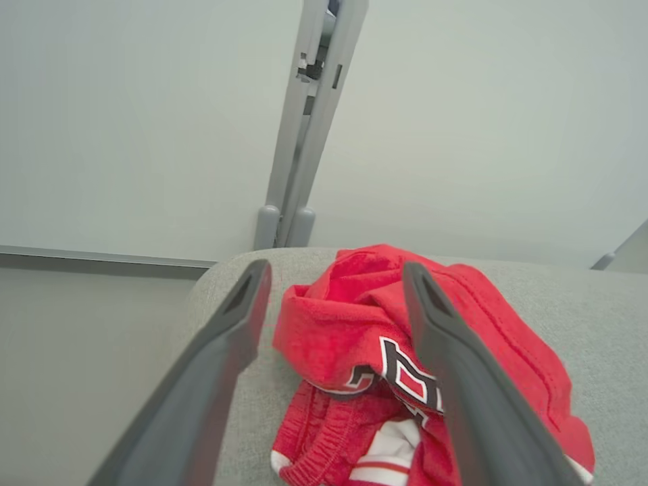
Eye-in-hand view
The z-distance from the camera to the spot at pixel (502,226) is 31.2 inches.
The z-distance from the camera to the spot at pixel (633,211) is 33.4 inches.
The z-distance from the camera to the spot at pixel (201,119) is 21.0 inches.
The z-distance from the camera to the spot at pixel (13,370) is 20.1 inches.
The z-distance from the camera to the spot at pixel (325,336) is 7.0 inches.
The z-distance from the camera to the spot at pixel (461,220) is 29.9 inches.
